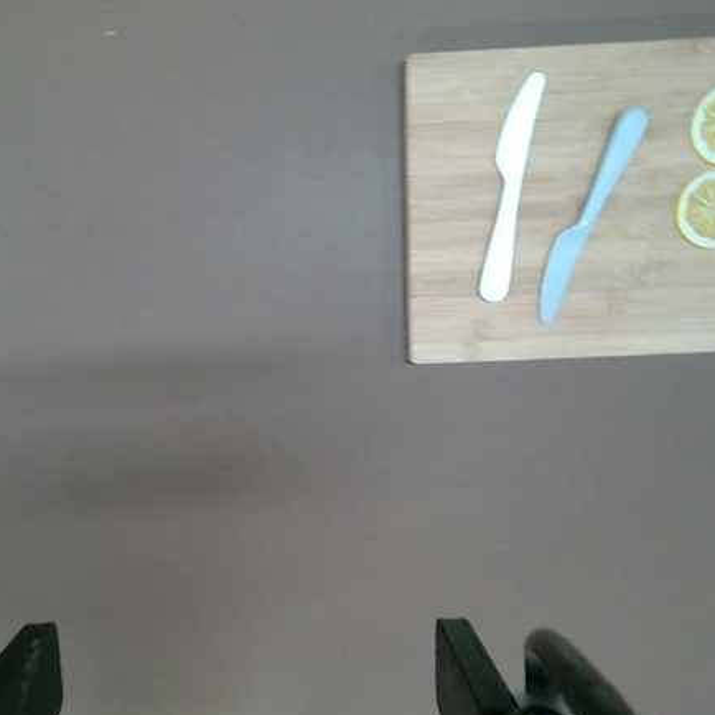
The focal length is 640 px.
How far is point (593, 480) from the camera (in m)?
0.551
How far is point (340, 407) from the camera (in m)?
0.543
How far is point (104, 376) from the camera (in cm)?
54.1
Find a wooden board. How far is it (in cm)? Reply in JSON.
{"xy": [607, 322], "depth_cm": 51.6}
